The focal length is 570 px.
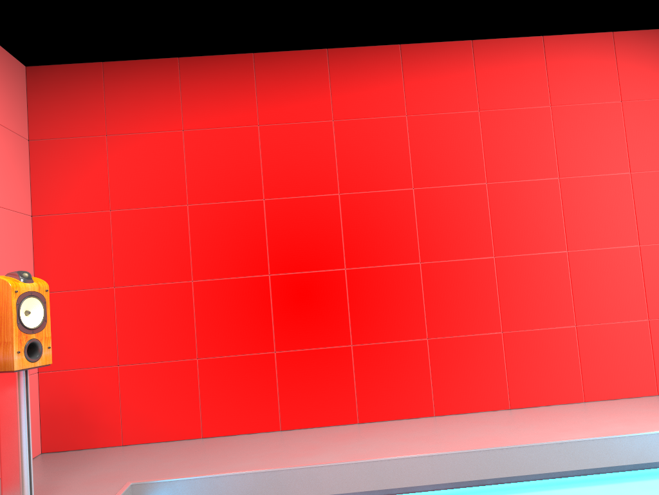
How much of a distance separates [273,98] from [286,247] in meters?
1.00

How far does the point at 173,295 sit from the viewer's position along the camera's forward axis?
3690mm

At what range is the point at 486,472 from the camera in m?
2.90

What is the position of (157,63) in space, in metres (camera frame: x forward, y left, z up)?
(3.81, 1.15, 1.23)

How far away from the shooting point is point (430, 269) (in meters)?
3.78

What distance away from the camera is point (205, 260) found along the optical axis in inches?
146

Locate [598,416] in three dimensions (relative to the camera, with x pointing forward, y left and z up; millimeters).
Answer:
(3366, -1585, -996)

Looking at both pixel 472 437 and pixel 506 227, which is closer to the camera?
pixel 472 437

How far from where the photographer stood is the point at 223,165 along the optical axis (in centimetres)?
377

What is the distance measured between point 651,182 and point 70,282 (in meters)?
3.93

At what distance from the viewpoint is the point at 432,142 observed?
12.6ft

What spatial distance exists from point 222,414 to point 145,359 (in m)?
0.60

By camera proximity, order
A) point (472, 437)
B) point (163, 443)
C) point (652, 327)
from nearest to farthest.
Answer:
point (472, 437), point (163, 443), point (652, 327)

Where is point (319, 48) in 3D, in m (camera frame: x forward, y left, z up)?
(3.88, 0.07, 1.35)

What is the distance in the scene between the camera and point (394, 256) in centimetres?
378

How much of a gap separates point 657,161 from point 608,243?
673 millimetres

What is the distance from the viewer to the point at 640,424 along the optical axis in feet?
10.3

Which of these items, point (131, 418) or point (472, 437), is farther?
point (131, 418)

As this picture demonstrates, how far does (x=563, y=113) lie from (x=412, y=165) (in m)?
1.11

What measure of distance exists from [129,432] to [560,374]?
281 centimetres

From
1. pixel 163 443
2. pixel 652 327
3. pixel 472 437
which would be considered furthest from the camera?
pixel 652 327

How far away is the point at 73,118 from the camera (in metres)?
3.75

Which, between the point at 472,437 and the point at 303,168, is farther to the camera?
the point at 303,168
